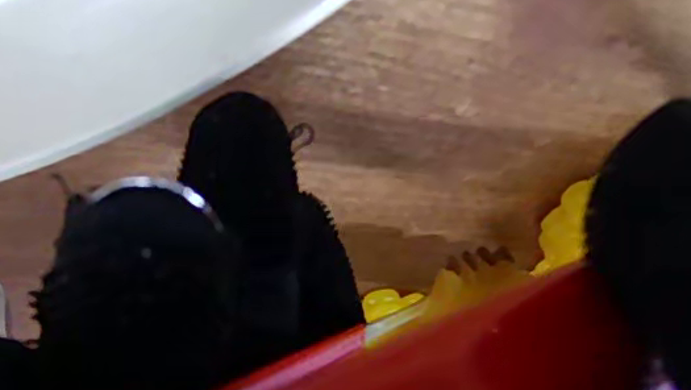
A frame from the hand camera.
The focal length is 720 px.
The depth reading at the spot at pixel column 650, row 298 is 0.08 m.
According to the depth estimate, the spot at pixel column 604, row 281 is 0.09 m from the camera.
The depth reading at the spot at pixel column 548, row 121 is 0.19 m.
